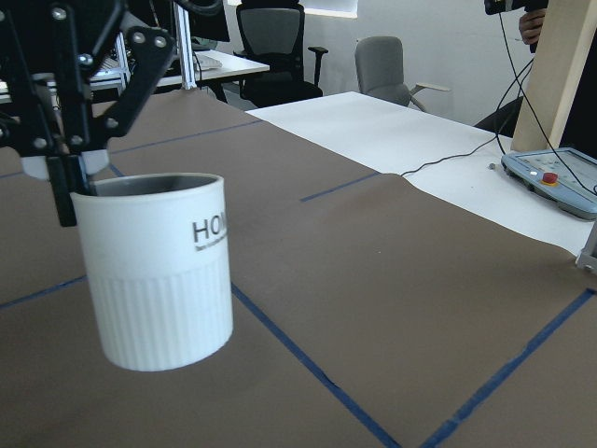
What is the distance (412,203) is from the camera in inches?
28.34

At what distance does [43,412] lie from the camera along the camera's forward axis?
0.375 metres

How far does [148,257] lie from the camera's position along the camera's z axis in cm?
23.2

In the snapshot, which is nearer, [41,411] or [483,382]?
[41,411]

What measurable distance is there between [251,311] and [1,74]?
34.0cm

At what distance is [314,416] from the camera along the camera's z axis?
0.375 m

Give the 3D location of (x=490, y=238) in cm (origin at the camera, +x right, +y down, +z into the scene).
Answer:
(27.8, 2.3, 62.9)

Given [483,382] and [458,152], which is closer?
[483,382]

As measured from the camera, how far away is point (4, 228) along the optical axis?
25.18 inches

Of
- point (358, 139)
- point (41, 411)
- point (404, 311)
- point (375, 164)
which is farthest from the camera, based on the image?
point (358, 139)

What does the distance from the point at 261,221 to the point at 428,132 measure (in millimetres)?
867

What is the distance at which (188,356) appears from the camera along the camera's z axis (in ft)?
0.829

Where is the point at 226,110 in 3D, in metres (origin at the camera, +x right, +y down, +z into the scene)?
(-0.201, -0.306, 1.178)

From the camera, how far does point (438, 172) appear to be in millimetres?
1077

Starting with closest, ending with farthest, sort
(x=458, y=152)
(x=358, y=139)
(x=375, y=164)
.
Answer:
(x=375, y=164)
(x=458, y=152)
(x=358, y=139)

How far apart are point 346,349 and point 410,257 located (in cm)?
19.5

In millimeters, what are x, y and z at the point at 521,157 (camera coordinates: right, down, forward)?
(554, -163, 1074)

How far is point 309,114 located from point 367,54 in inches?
32.51

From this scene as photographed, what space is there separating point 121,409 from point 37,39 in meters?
0.306

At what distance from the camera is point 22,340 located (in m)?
0.447

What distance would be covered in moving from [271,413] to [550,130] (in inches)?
42.62

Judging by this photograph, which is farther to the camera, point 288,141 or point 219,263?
point 288,141

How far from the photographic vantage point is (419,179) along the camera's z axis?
3.405ft
